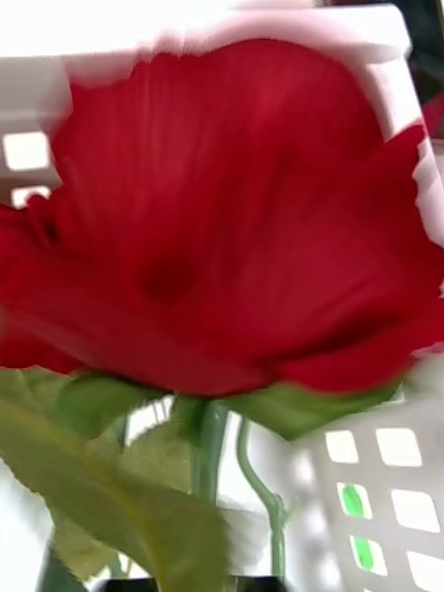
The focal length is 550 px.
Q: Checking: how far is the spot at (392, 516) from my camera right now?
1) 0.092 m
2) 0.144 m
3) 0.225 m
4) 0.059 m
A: 3
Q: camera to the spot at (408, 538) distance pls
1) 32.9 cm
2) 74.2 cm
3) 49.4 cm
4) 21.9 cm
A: 4
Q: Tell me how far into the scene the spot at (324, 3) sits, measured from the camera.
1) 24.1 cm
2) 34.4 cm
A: 2
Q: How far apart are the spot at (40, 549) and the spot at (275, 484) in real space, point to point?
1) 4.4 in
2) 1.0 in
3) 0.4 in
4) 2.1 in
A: 1
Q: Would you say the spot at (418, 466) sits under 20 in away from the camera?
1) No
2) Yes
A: 2
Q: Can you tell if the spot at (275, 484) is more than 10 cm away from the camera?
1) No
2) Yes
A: 2
